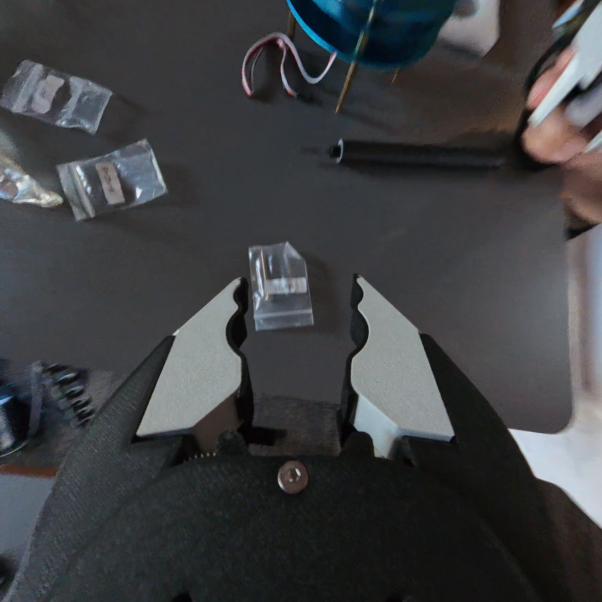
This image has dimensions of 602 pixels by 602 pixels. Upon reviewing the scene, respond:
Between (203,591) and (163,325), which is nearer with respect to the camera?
(203,591)

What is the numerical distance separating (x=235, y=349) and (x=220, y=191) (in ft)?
0.48

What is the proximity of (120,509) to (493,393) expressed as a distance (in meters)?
0.24

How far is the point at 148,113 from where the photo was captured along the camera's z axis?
0.617ft

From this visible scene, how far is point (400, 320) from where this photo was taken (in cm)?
9.8

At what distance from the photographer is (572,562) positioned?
1.37 metres

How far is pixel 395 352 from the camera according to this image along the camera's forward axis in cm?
8.4

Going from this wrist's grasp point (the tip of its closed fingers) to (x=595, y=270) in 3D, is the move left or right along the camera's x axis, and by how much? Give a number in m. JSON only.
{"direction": "right", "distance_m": 0.298}

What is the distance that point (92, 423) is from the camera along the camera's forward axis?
0.06m

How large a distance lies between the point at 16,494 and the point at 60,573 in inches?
31.02

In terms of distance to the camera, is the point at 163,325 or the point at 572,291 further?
the point at 572,291

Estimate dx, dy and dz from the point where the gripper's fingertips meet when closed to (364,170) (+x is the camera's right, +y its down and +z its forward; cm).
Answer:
(5.4, -9.7, 6.1)

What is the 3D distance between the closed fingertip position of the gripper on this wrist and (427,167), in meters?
0.17

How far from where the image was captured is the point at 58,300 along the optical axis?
0.16m

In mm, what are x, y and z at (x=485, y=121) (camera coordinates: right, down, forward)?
(181, -176, 248)

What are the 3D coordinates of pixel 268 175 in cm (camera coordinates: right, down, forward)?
(-2.6, -9.8, 19.8)

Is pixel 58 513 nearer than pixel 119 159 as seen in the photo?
Yes

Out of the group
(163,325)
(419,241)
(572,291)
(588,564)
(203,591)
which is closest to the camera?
(203,591)

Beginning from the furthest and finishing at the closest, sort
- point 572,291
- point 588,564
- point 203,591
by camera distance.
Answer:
point 588,564
point 572,291
point 203,591

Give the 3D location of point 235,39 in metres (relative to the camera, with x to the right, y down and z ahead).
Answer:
(-0.055, -0.220, 0.212)

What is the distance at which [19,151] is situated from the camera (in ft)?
0.55

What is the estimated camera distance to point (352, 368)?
3.07 inches

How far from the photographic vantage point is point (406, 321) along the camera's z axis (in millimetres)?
98

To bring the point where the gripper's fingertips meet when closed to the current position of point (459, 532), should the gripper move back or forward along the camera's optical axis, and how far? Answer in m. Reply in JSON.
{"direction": "back", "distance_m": 0.110}

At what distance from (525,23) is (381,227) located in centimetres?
31.8

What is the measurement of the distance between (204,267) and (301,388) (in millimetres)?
108

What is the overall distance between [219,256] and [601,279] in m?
0.36
